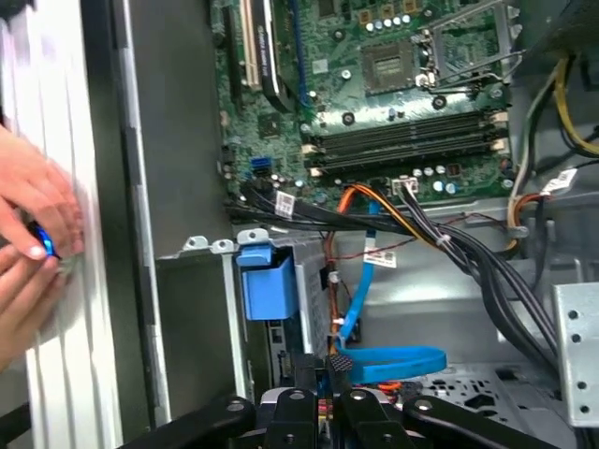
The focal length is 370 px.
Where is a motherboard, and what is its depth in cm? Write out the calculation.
Position in the image: (384, 94)
Endpoints: (220, 103), (508, 103)
Size in pixels = 508 - 220 = 288 px
True size ≈ 24.7 cm
Depth = focal length · true size / size in pixels = 370 · 24.7 / 288 = 31.7 cm
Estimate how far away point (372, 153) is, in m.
0.306
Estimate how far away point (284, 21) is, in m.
0.287
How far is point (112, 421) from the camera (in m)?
0.411
